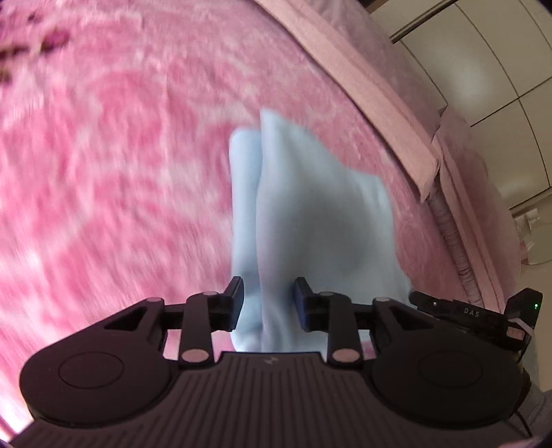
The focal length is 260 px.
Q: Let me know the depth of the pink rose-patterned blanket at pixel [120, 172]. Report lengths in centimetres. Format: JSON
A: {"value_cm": 16.6}
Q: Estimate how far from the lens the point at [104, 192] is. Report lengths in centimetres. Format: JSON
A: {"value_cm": 15.2}
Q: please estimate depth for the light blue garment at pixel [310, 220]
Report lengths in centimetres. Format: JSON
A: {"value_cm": 20.3}
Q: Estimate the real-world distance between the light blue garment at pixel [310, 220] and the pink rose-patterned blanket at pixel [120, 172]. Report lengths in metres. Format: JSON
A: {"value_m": 0.153}
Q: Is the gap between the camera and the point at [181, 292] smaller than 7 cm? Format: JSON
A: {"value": false}
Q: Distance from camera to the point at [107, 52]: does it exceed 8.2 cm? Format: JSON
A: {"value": true}
